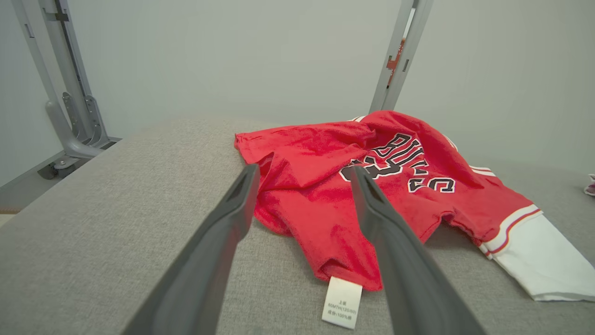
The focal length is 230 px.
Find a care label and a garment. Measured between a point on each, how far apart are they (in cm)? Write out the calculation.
Care label: pixel (344, 293), depth ≈ 18.4 cm
Garment: pixel (439, 190), depth ≈ 29.8 cm
Gap in the image plane ≈ 16.5 cm
Depth gap = 29.8 - 18.4 = 11.4 cm
Distance = sqrt(gap in the image plane^2 + depth gap^2) = sqrt(16.5^2 + 11.4^2) = 20.1 cm
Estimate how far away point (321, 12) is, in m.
0.620
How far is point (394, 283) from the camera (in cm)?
6.4
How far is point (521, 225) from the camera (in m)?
0.270
